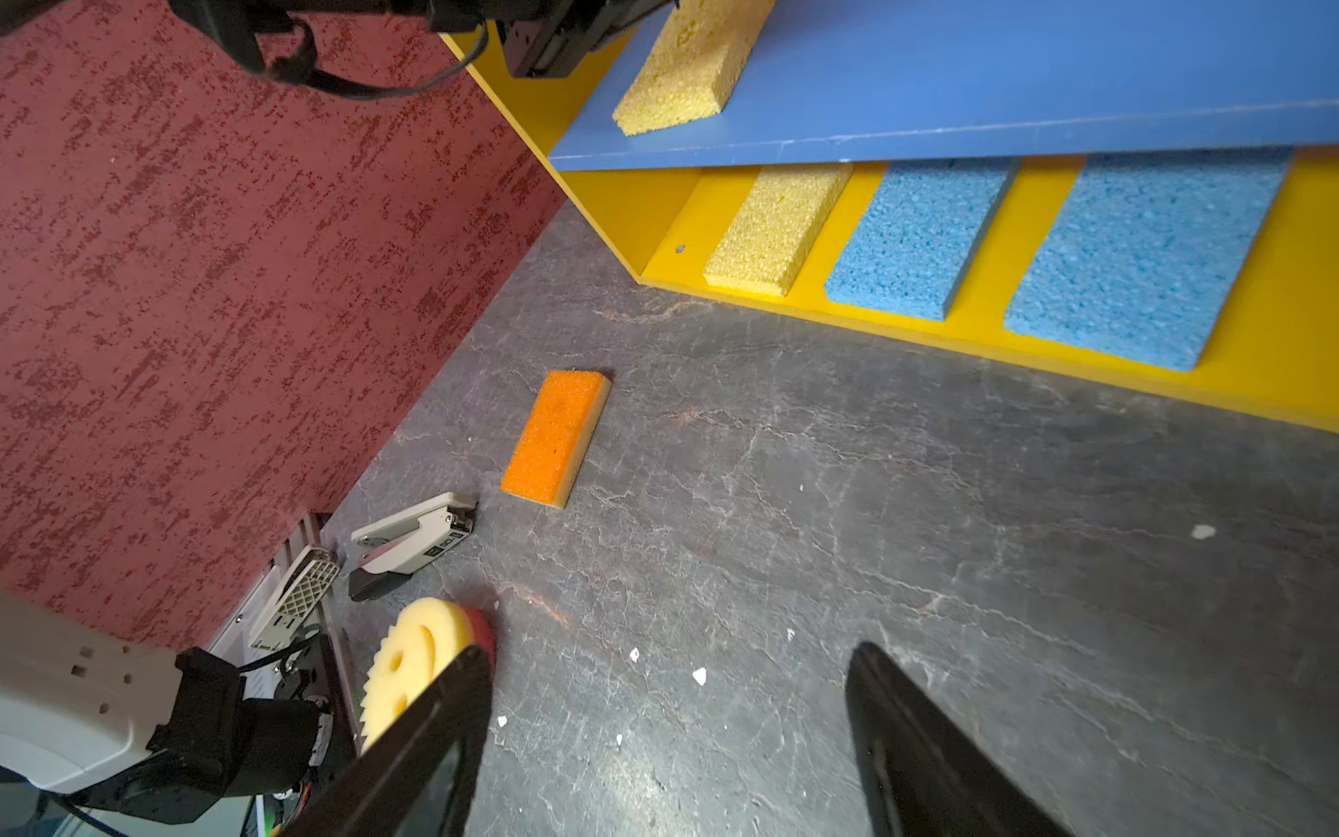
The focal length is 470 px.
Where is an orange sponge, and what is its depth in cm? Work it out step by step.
Location: (551, 448)
Opposite edges: (530, 500), (581, 372)
Size in pixels = √((581 - 530)² + (500 - 372)²) = 138 px
Physical size ≈ 11.5 cm
Depth = focal length · physical size / size in pixels = 470 · 11.5 / 138 = 39.2 cm
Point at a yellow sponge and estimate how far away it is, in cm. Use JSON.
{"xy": [681, 88], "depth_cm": 26.5}
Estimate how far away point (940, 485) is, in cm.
25.6
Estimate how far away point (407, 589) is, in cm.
45.5
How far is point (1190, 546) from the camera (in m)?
0.20
